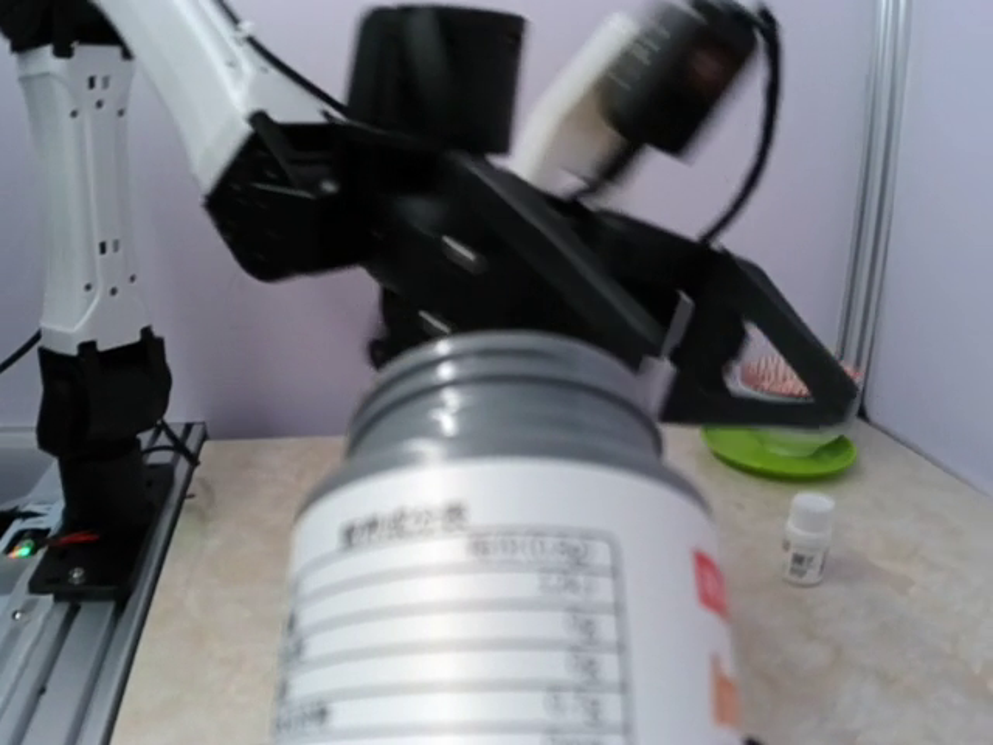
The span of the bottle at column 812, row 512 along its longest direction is 0.065 m.
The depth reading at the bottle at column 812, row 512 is 0.507 m.
